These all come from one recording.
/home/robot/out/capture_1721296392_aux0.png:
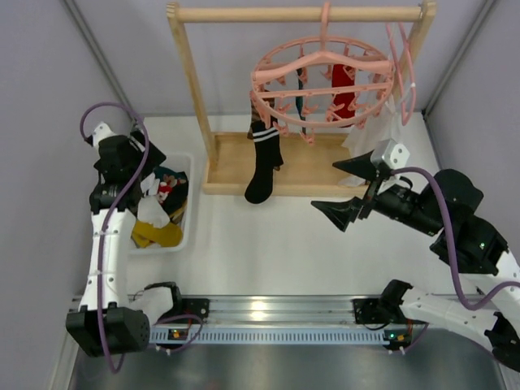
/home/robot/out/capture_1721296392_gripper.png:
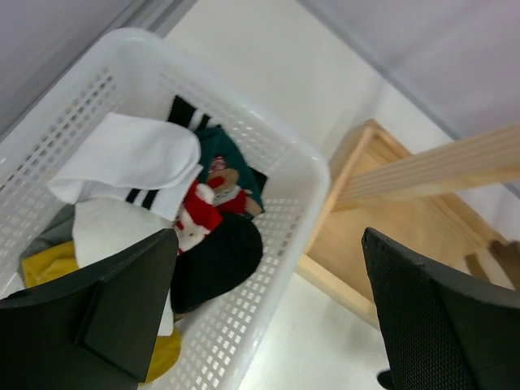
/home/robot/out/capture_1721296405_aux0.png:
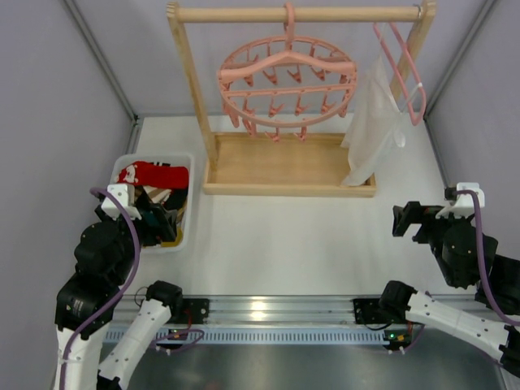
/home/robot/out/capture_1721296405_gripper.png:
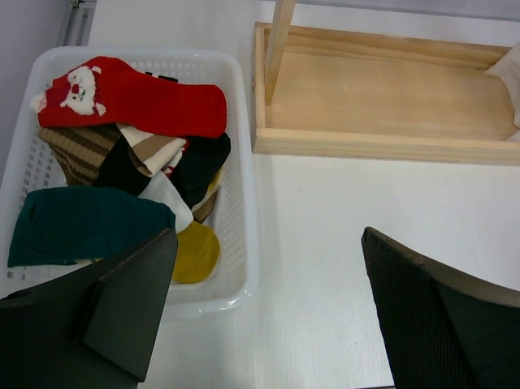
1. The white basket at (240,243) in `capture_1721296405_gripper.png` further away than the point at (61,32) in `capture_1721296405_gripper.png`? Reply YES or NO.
NO
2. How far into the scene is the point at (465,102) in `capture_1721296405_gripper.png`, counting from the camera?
Around 60.1 centimetres
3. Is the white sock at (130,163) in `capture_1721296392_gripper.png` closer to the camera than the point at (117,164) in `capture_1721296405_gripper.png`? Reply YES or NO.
YES
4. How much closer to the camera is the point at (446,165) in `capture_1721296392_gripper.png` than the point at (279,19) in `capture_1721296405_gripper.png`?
12.1 centimetres
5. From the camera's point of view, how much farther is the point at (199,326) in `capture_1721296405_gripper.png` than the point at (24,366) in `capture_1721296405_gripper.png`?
Around 33.8 centimetres
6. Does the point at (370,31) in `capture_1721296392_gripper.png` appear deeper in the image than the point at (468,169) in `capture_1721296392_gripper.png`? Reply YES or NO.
YES
